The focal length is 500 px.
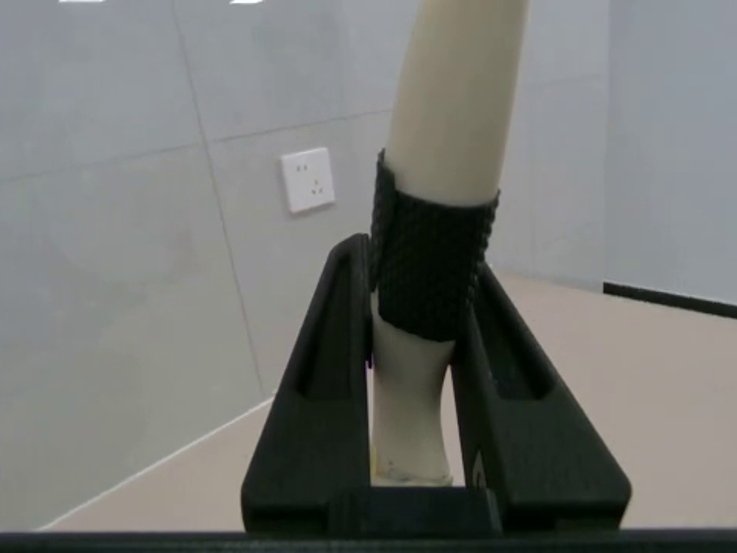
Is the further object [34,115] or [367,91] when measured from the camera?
[367,91]

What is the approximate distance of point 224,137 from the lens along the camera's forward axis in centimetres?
59.2

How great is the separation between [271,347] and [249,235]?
0.537ft

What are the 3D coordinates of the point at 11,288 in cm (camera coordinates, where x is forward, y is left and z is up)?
(48.6, 34.4, -1.1)

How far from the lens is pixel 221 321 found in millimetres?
642

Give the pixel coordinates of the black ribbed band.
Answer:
[435,245]

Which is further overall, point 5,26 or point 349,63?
point 349,63

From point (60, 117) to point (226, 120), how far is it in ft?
0.56

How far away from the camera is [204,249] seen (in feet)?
1.99

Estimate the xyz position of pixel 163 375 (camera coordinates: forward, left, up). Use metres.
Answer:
(0.604, 0.245, -0.119)

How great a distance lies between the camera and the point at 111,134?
515 mm

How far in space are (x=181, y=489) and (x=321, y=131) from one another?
47.9cm

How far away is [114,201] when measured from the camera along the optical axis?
530 mm

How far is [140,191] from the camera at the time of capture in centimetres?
54.4

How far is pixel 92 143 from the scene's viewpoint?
505 millimetres

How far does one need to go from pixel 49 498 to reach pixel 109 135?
1.296 ft

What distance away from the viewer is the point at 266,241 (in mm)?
658
